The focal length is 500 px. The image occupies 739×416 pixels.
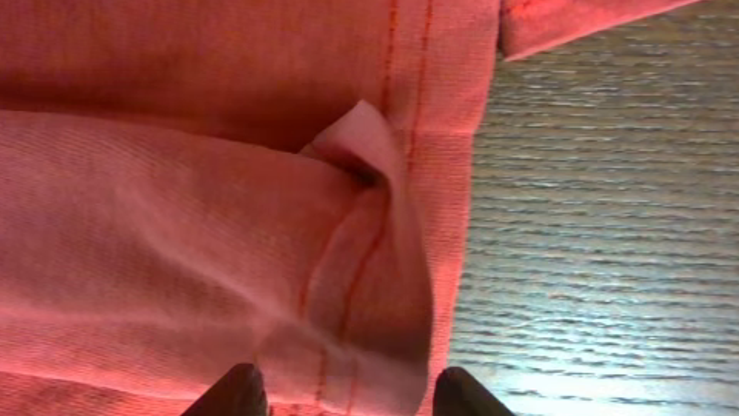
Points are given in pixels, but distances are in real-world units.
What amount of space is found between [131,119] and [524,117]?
0.08 metres

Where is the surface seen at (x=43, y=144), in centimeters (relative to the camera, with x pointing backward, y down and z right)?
(-9.4, -1.2, -6.3)

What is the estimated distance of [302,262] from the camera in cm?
9.4

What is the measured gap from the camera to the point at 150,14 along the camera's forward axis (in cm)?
9.7

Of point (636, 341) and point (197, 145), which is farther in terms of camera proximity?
point (636, 341)

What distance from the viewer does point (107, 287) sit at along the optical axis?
10.1 centimetres

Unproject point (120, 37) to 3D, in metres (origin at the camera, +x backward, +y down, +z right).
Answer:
(-0.098, -0.034, -0.050)

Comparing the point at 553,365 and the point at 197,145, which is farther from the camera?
the point at 553,365

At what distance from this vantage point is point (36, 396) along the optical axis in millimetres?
119

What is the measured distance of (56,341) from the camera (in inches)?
4.25

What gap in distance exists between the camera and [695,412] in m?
0.12

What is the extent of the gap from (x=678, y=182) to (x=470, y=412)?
0.07 m

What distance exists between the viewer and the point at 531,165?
4.10 inches

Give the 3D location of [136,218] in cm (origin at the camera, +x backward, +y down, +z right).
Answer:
(-9.6, 0.2, -4.6)

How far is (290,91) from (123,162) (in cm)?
3.5

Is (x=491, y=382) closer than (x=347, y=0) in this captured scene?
No

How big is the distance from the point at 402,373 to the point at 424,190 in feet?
0.12

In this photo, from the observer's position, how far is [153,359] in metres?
0.11

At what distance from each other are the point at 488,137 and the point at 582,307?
0.04 meters

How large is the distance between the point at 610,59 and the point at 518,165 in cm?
2.6

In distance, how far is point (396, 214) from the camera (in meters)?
0.10
